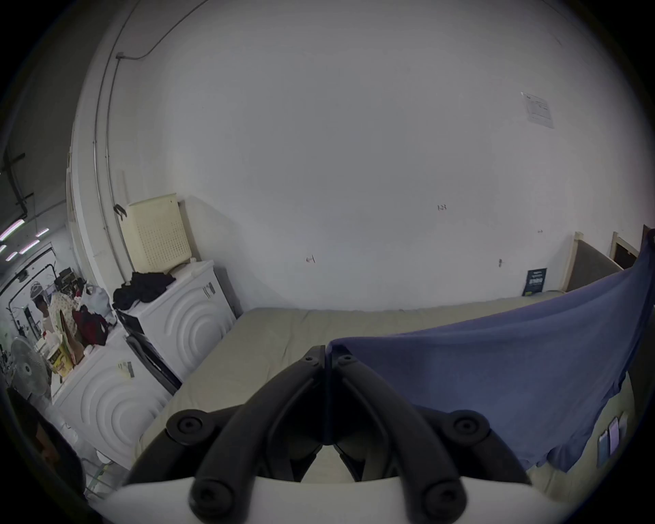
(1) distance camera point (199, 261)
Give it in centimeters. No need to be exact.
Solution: About 124 centimeters
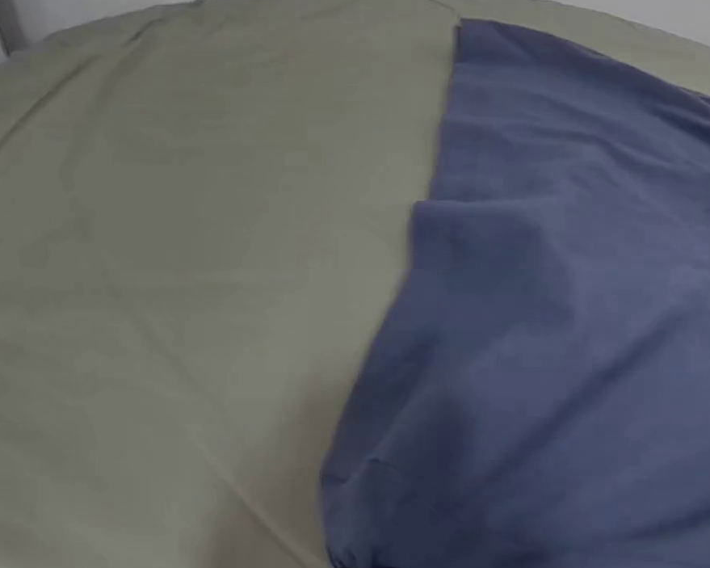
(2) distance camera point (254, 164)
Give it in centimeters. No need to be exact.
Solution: About 25 centimeters
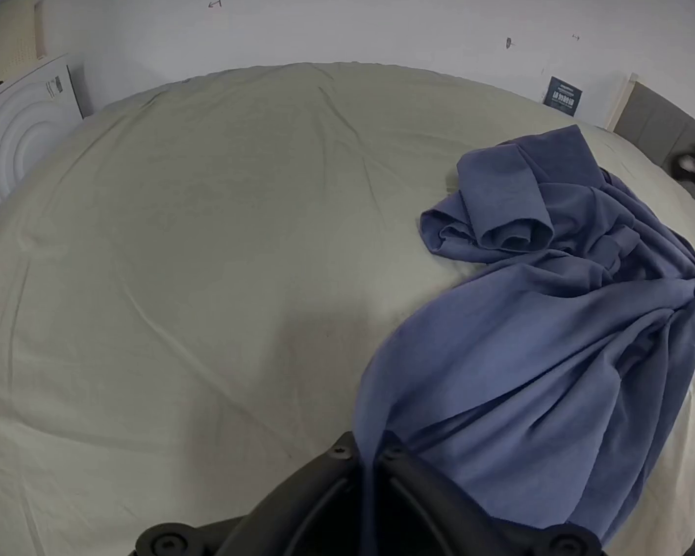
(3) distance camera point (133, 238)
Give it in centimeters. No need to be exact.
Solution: About 18 centimeters
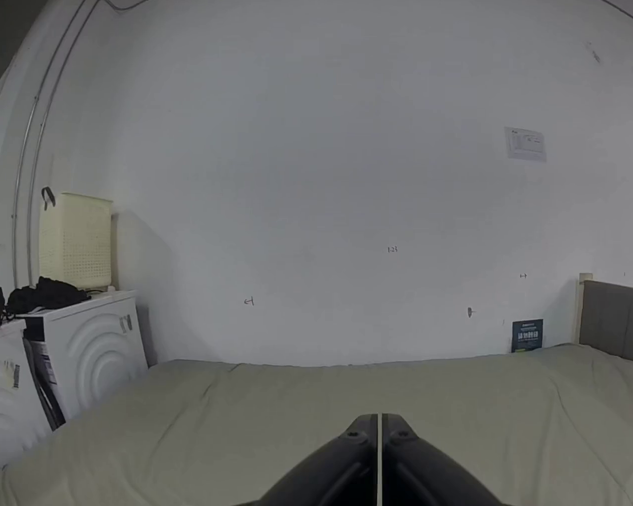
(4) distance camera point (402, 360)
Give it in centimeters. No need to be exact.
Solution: About 113 centimeters
